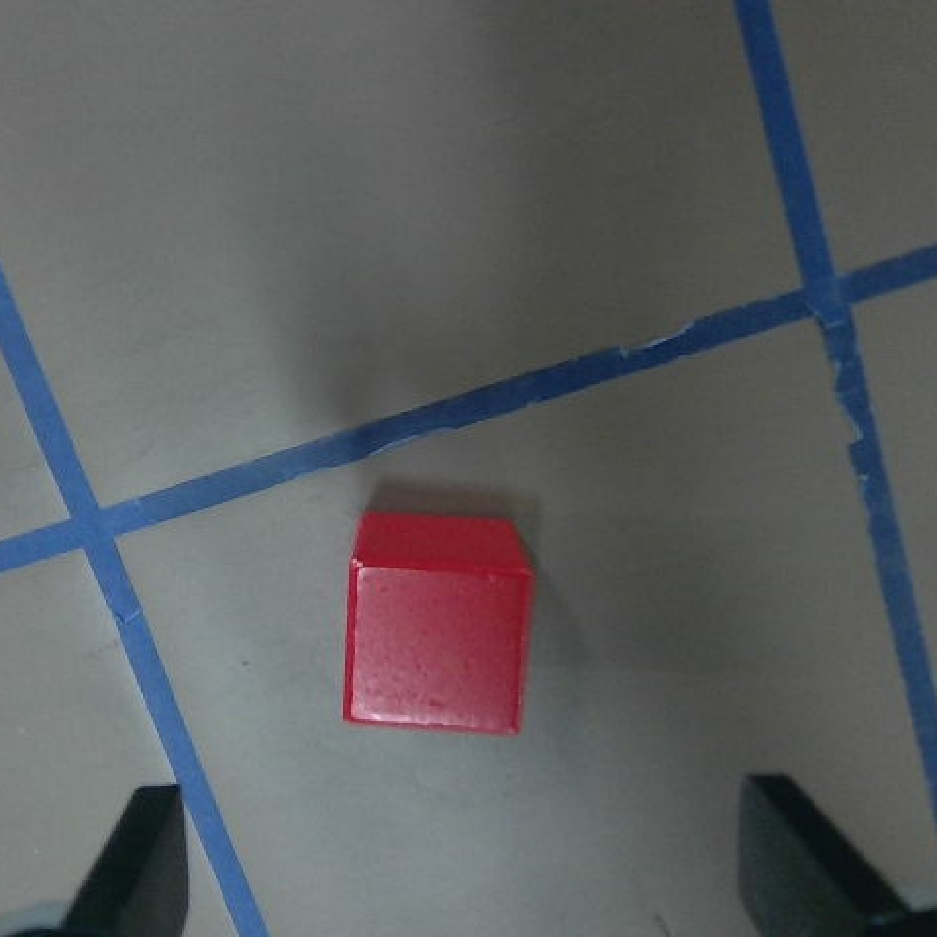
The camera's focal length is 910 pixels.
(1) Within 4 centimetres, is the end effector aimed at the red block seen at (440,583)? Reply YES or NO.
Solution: YES
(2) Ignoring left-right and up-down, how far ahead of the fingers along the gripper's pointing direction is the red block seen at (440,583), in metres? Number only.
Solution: 0.081
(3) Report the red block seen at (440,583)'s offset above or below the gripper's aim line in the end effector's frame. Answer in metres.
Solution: up: 0.020
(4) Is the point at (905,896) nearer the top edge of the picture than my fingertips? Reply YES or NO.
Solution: NO
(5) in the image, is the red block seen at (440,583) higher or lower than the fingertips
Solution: higher
